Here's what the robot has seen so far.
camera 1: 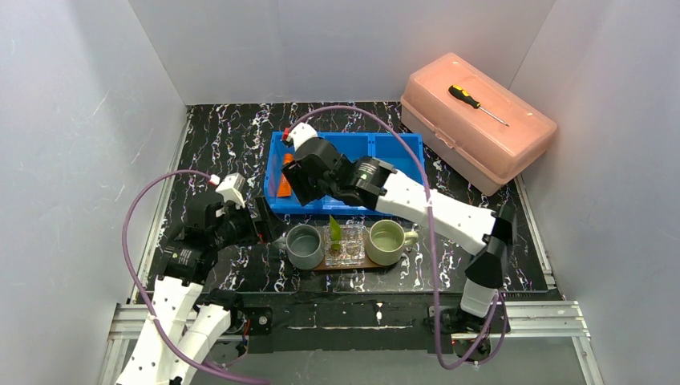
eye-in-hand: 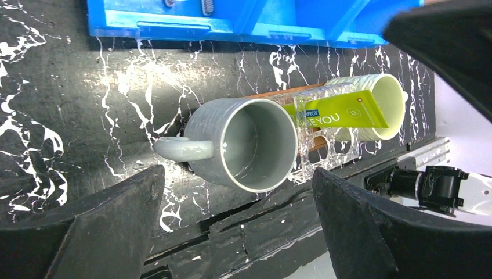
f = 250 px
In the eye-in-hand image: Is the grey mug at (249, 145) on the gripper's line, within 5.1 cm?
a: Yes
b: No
b
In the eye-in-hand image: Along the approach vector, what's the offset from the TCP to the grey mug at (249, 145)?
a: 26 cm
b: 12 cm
b
